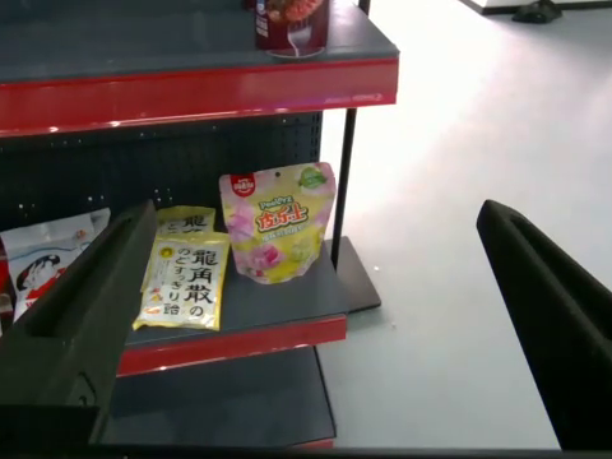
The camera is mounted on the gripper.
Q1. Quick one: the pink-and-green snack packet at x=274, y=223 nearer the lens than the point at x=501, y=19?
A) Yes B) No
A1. A)

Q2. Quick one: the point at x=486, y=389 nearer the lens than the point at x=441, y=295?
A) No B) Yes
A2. B)

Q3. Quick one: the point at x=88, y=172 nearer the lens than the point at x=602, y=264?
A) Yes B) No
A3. A)

